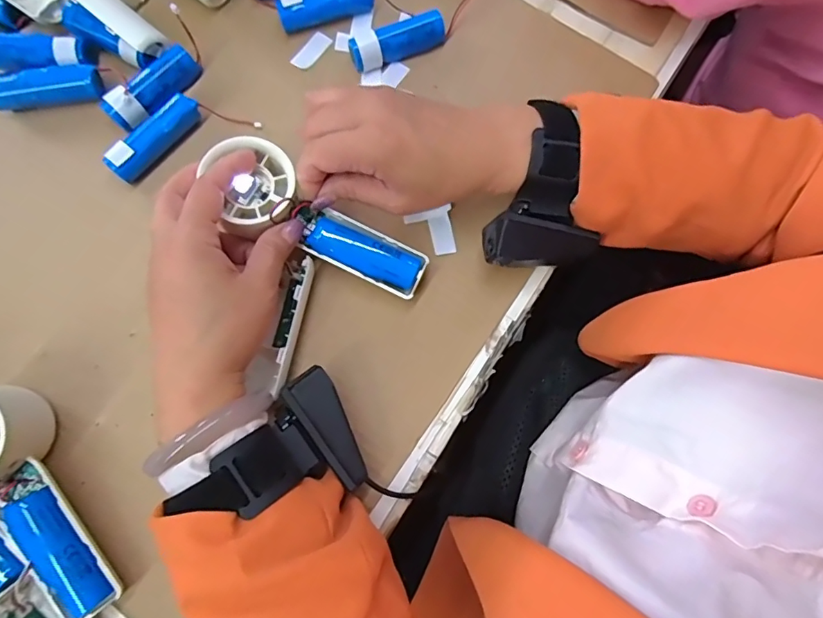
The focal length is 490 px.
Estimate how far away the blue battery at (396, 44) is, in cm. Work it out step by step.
Endpoints: (351, 56), (445, 25)
True span ≈ 7.5 cm
Span in pixels = √((445 - 351)² + (56 - 25)²) = 99 px
Distance = focal length · true span / span in pixels = 490 · 7.5 / 99 = 37.1 cm
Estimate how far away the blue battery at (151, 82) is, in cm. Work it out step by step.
Endpoints: (110, 117), (192, 55)
True span ≈ 7.4 cm
Span in pixels = √((192 - 110)² + (117 - 55)²) = 103 px
Distance = focal length · true span / span in pixels = 490 · 7.4 / 103 = 35.2 cm
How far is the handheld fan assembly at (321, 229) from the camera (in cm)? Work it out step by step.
Endpoints: (200, 160), (424, 273)
True span ≈ 16.1 cm
Span in pixels = √((424 - 200)² + (273 - 160)²) = 251 px
Distance = focal length · true span / span in pixels = 490 · 16.1 / 251 = 31.4 cm
